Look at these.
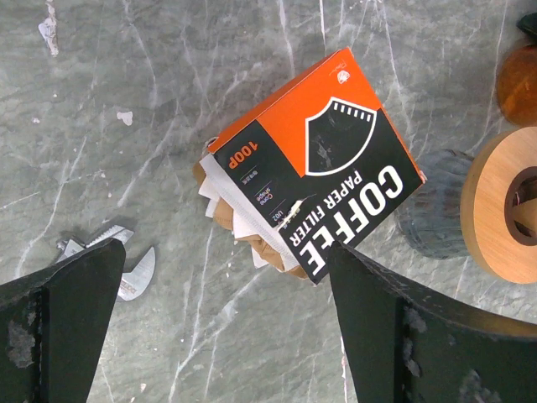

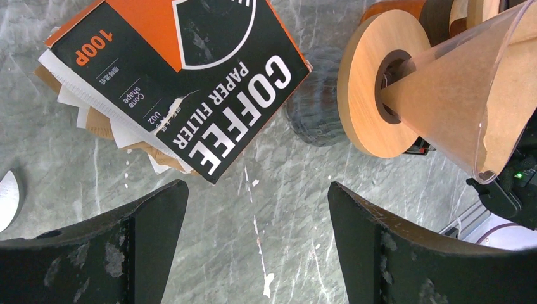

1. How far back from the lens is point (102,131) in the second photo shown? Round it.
The camera is 19cm from point (102,131) in the second photo shown.
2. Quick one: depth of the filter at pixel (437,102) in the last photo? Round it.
18cm, roughly.
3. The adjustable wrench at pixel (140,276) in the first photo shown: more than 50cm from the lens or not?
No
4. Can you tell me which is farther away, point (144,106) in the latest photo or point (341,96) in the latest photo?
It would be point (341,96) in the latest photo.
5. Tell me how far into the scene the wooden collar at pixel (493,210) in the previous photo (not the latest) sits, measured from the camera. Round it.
About 28cm from the camera.
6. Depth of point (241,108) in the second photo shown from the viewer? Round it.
It's about 21cm away.
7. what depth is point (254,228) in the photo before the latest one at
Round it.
Estimated at 28cm.
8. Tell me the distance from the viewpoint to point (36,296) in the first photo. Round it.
Looks like 8cm.
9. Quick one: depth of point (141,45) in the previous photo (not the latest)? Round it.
28cm, roughly.
